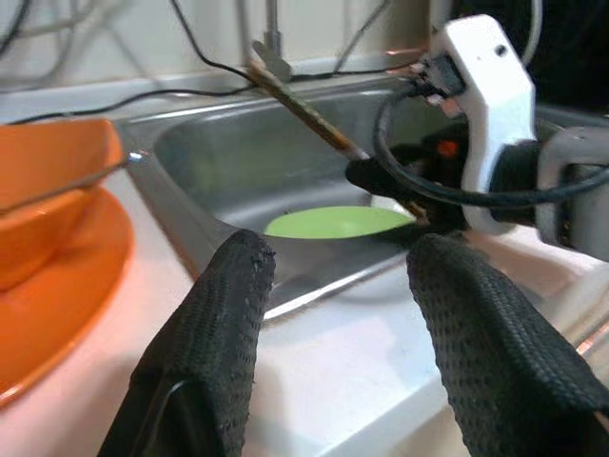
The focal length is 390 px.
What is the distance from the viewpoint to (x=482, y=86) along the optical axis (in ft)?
0.62

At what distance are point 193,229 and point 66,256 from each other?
0.08m

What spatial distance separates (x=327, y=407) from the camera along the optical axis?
0.525 ft

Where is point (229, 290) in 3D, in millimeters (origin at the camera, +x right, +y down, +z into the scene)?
(-15, 11, 73)

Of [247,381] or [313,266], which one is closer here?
[247,381]

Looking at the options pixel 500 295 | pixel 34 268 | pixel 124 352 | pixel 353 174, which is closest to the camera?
pixel 500 295

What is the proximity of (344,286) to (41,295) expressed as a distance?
162 millimetres

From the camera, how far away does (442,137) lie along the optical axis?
9.10 inches

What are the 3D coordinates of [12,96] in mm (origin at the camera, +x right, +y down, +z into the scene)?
(-371, -171, 475)

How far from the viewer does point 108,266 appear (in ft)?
0.71

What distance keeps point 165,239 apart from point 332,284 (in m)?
0.12

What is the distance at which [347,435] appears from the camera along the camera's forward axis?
0.15m

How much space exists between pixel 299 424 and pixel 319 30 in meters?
0.68

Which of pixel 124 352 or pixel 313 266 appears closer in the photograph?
pixel 124 352

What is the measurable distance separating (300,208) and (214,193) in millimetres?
154

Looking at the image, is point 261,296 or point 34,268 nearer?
point 261,296

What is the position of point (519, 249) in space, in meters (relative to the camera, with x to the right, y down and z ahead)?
(0.143, 0.012, 0.259)

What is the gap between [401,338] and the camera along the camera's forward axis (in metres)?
0.19

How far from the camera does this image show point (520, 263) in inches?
9.76

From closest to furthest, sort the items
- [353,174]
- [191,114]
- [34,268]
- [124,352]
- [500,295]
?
1. [500,295]
2. [124,352]
3. [34,268]
4. [353,174]
5. [191,114]

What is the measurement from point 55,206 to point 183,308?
0.13 meters

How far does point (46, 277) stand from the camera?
0.21 metres

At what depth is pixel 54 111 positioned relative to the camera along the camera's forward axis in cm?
49.3
